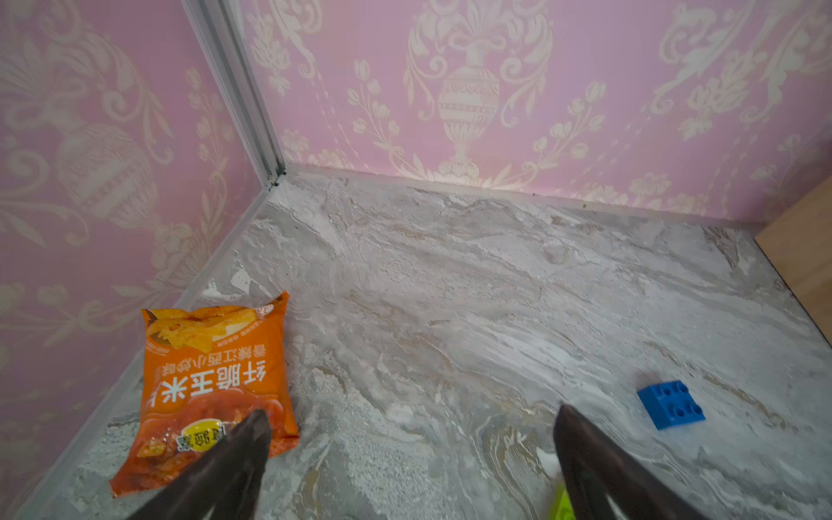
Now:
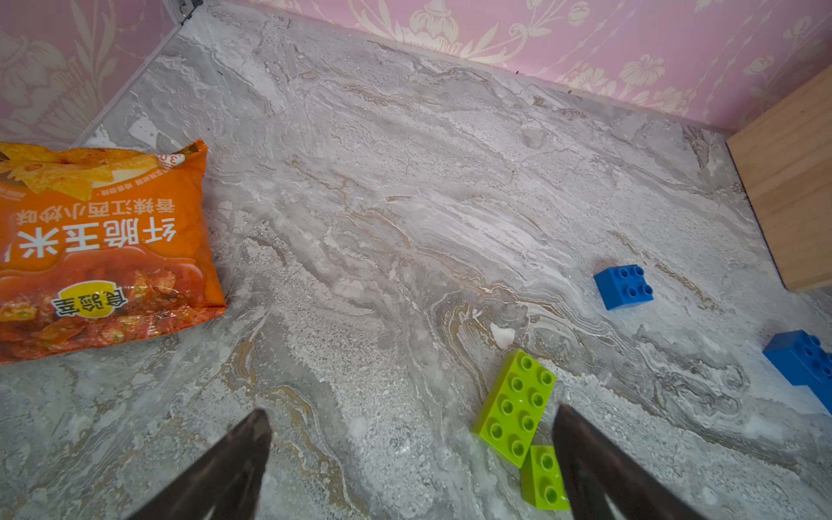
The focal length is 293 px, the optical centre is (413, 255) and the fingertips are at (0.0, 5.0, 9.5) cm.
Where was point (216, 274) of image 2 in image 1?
[290, 404]
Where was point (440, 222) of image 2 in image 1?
[478, 343]
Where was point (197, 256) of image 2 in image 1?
[279, 392]
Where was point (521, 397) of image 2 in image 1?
out of view
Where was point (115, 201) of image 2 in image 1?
[226, 350]
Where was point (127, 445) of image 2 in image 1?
out of view
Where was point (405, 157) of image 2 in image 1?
[443, 283]
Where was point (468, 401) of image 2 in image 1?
out of view
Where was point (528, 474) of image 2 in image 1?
out of view
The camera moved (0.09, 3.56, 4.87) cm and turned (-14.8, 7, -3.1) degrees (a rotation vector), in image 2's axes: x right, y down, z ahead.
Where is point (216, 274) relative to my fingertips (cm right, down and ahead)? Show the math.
Match in image 1: (290, 404)
Lens distortion: small, but non-square pixels can throw off triangulation
Depth ≈ 21.3 cm
Right of the camera = (x − centre x) × depth / focal length = (216 − 413) × 21.3 / 293 = -14.3 cm
Down from the camera = (y − centre y) × depth / focal length = (274 − 255) × 21.3 / 293 = 1.4 cm
Offset = (right, down, depth) − fingertips = (-14.3, 1.4, 21.3) − (0.0, 5.0, 9.5) = (-14.3, -3.6, 11.8) cm
Between the fingers? no
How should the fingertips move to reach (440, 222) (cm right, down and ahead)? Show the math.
Match in image 1: (478, 343)
Lens distortion: small, but non-square pixels can throw off triangulation
Depth ≈ 27.3 cm
Right of the camera ≈ 2.6 cm
Down from the camera ≈ -2.8 cm
Offset = (right, down, depth) − fingertips = (2.6, -2.8, 27.3) − (0.0, 5.0, 9.5) = (2.6, -7.8, 17.8) cm
Between the fingers? no
